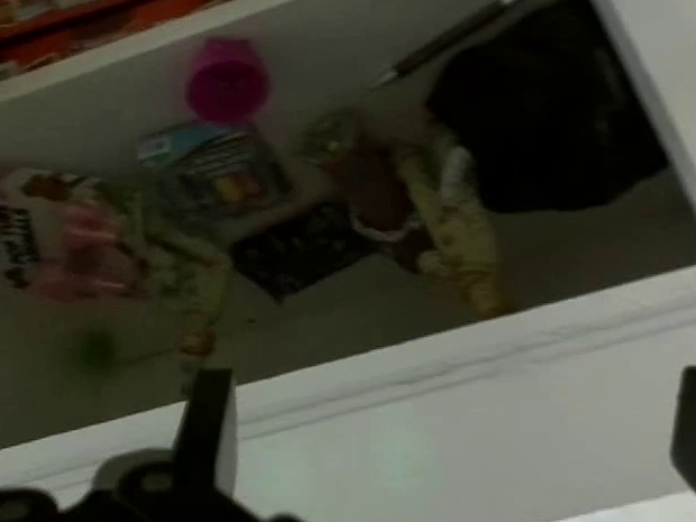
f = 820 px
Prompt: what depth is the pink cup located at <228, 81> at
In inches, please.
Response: 22.4 in

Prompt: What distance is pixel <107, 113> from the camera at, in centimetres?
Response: 59.2 cm

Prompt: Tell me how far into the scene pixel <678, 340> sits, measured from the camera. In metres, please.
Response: 0.349 m

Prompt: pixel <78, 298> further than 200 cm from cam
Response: No

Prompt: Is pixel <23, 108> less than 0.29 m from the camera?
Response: No

